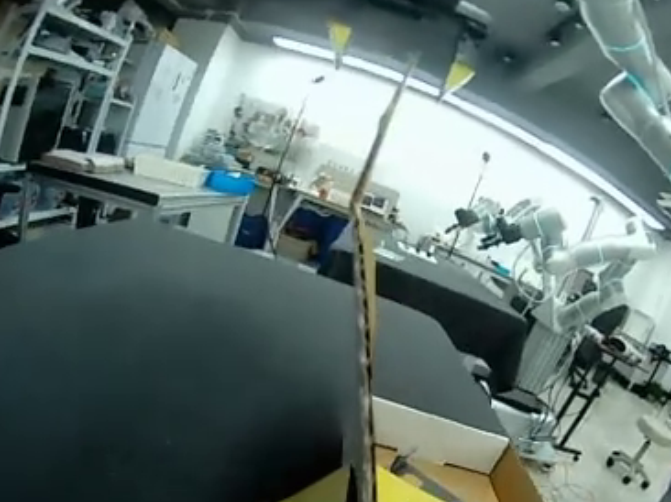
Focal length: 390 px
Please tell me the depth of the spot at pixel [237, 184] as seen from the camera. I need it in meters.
roughly 1.96 m
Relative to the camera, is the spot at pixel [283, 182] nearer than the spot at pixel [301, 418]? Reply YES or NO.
NO
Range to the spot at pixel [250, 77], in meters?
roughly 4.65 m
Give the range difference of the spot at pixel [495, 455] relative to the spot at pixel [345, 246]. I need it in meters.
roughly -1.02 m
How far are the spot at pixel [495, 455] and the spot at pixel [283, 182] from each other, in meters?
roughly 4.34 m
